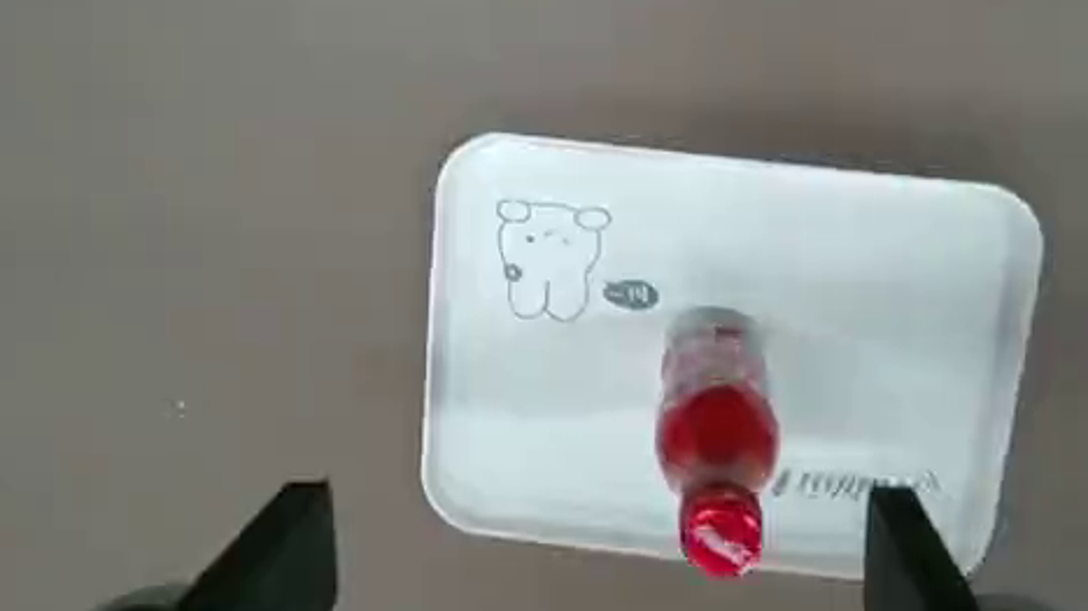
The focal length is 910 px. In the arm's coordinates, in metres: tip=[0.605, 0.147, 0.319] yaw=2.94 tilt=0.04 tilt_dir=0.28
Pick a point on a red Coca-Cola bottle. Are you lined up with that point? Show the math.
Red Coca-Cola bottle: at (714, 432)
Spot straight below the gripper: (668, 217)
Offset right in the picture ~ 0.022 m
Offset up in the picture ~ -0.063 m
Picture right, in the arm's axes = (cos(yaw), sin(yaw)) = (cos(2.94), sin(2.94)) = (-0.980, 0.200)
Picture up, in the arm's axes = (-sin(yaw), cos(yaw)) = (-0.200, -0.980)
Move = offset right * picture right + offset up * picture up = 0.022 * (-0.980, 0.200) + (-0.063) * (-0.200, -0.980) = (-0.009, 0.066) m
Target = tip + move = (0.605, 0.147) + (-0.009, 0.066) = (0.596, 0.213) m
Distance to move = sqrt((-0.009)**2 + 0.066**2) = 0.067 m
Lined up (within 0.02 m)? 0.067 >= 0.02, so no
